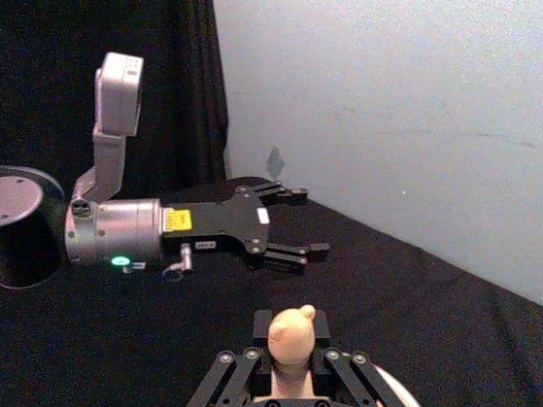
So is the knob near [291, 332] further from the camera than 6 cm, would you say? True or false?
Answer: True.
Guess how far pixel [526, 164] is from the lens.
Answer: Approx. 41.6 cm.
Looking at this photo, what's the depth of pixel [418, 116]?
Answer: Approx. 51.4 cm.
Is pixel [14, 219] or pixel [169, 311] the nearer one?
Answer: Pixel [14, 219].
